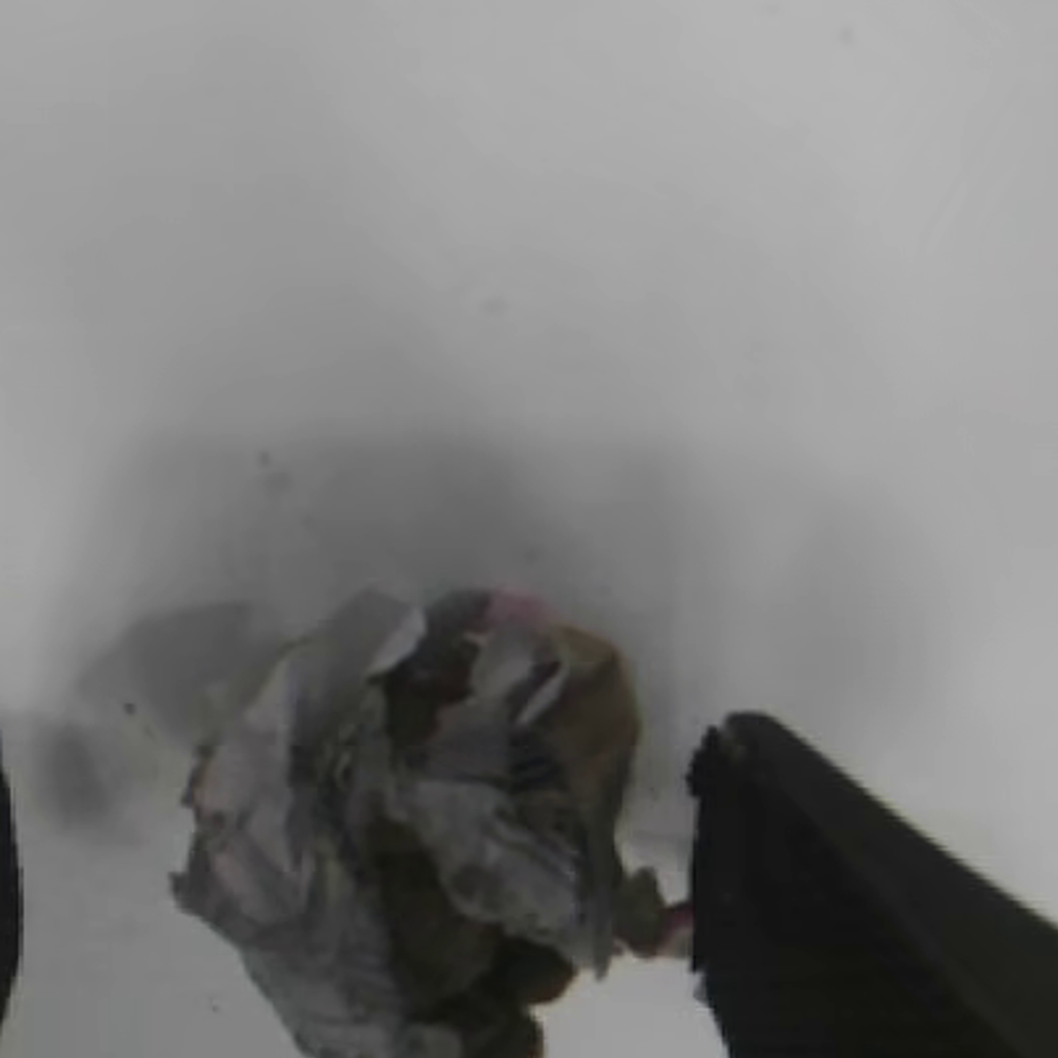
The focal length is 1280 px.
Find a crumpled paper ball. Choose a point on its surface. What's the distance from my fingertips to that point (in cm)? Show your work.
Where the fingertips would meet: at (351, 755), depth ~ 12.1 cm
Crumpled paper ball: at (416, 865), depth ~ 11.8 cm
Ahead = object depth - fingertip depth = 11.8 - 12.1 = -0.3 cm
Right of the fingertips ~ 0.6 cm
Down from the fingertips ~ 0.9 cm
Straight-line distance = sqrt(ahead**2 + right**2 + down**2) = sqrt((-0.3)**2 + 0.6**2 + 0.9**2) = 1.1 cm
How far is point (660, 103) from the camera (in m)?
0.118
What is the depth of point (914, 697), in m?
0.136
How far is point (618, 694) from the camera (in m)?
0.116
